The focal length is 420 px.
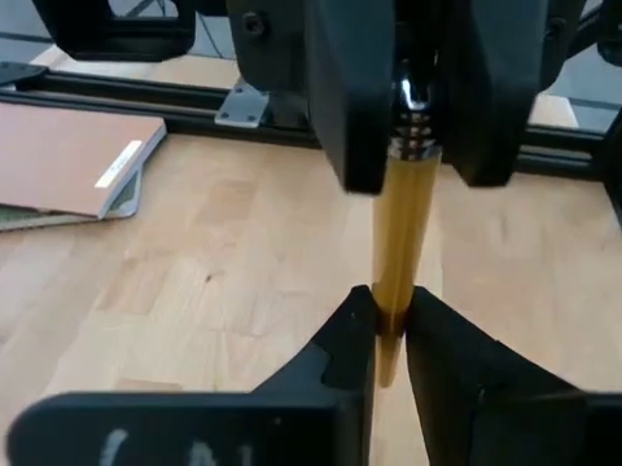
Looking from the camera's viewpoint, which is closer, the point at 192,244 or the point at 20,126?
the point at 192,244

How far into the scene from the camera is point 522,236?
1.234 feet

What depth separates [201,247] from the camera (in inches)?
15.13

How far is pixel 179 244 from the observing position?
38.9cm

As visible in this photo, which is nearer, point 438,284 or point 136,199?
point 438,284

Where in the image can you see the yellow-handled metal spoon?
[402,227]

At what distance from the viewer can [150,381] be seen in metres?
0.307

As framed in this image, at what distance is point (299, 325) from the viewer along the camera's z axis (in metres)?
0.330

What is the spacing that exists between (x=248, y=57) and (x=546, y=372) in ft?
0.291

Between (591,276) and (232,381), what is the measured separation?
1.021ft

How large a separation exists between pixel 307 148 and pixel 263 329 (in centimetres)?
22.2

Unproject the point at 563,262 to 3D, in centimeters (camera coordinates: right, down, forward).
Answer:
(22.7, 2.6, 35.5)

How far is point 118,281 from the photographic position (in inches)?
14.38

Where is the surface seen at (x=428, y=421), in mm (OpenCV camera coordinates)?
(23, 36, 78)

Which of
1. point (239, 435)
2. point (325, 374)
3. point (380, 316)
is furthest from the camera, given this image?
point (380, 316)

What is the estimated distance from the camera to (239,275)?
1.192 ft

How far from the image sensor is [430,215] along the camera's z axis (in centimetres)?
39.9

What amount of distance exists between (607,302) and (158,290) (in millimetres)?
374
